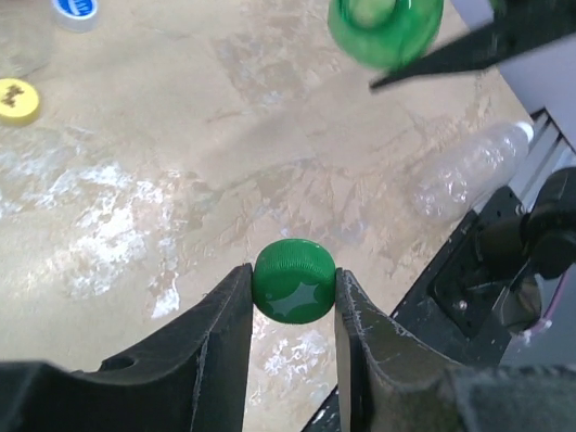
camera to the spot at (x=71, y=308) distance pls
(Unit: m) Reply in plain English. The range from the camera to the spot at (x=71, y=308) is 0.280 m.
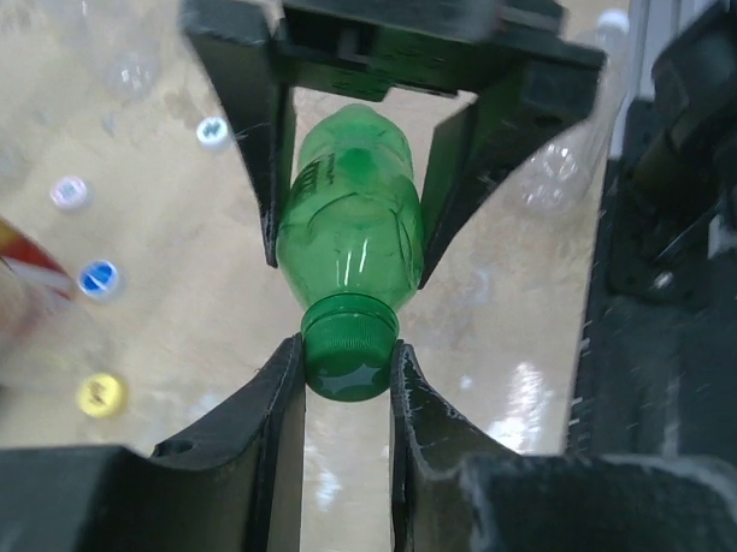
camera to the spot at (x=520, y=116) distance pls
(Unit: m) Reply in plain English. The range from the camera to the spot at (x=520, y=116) is 0.129 m.
